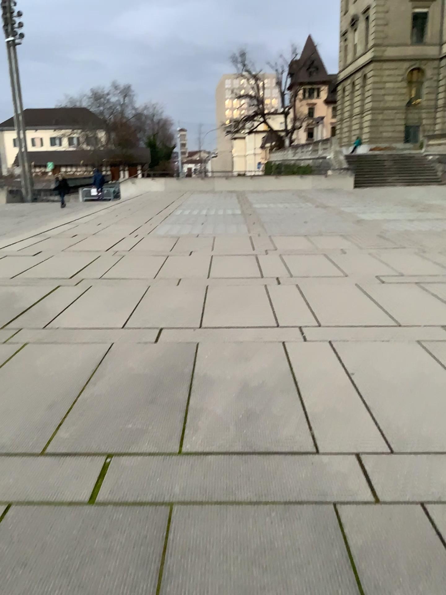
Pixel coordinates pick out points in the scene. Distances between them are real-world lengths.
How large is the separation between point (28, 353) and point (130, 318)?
1.10 m

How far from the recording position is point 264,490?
2348 millimetres

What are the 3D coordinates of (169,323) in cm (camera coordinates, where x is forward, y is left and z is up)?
(475, 51, -31)

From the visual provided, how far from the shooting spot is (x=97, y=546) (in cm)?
200

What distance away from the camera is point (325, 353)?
4.04m

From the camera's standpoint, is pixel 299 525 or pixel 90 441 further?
pixel 90 441

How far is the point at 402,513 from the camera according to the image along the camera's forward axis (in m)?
2.18

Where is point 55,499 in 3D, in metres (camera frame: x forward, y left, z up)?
(2.28, 0.77, -0.97)

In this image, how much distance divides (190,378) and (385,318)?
223cm

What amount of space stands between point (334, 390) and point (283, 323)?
1.47 m

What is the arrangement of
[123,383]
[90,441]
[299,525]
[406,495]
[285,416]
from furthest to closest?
[123,383] → [285,416] → [90,441] → [406,495] → [299,525]

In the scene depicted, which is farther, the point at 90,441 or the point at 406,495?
the point at 90,441

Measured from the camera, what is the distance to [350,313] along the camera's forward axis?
4.96 meters

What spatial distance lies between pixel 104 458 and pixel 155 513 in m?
0.55

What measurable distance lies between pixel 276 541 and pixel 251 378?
1.59 metres

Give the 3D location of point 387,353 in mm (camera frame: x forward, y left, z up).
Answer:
(4016, -1352, -508)

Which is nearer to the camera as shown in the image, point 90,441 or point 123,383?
point 90,441

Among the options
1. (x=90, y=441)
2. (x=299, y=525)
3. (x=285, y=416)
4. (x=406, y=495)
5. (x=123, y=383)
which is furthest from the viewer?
(x=123, y=383)

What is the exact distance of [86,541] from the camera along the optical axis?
2.03m

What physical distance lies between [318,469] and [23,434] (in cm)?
167

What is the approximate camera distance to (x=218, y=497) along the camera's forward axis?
230 cm

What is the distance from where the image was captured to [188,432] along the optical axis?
287 cm

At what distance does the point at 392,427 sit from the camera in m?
2.88
